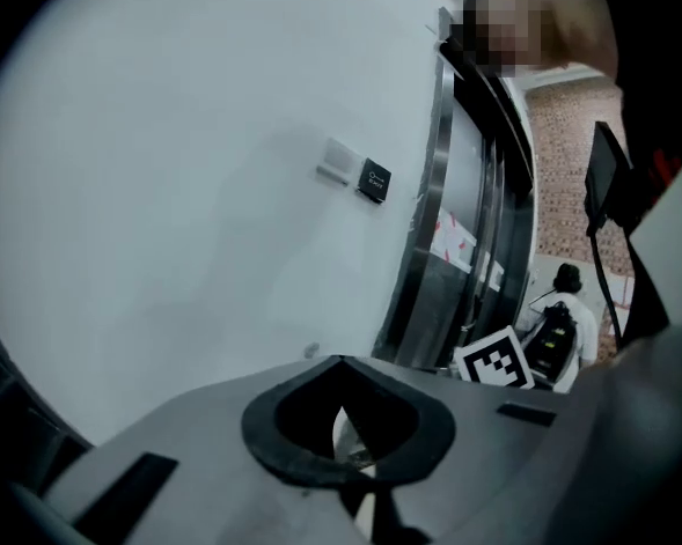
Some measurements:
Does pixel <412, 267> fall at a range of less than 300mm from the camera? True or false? False
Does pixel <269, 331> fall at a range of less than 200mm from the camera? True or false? False
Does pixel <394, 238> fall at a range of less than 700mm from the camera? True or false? True
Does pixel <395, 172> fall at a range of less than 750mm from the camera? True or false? True
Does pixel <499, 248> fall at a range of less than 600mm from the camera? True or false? False
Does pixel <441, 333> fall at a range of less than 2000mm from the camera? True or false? True
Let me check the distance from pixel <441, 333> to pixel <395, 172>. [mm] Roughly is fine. 1031mm
